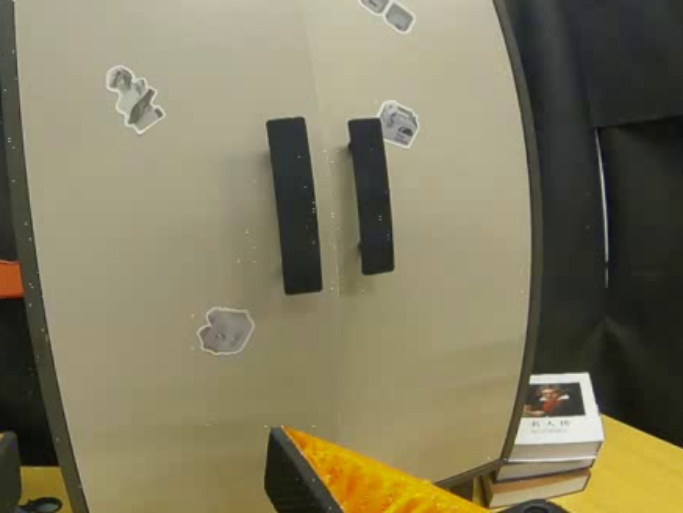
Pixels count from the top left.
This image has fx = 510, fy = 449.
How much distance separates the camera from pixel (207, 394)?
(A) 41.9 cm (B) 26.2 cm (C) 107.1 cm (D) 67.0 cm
A
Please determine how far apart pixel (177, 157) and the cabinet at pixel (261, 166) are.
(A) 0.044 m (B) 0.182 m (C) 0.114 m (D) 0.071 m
D
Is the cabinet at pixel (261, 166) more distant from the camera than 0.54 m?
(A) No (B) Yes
A
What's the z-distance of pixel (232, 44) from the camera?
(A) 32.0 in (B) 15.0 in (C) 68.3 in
B
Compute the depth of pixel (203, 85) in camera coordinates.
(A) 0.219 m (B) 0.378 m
B
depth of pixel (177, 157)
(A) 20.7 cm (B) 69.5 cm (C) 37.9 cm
C
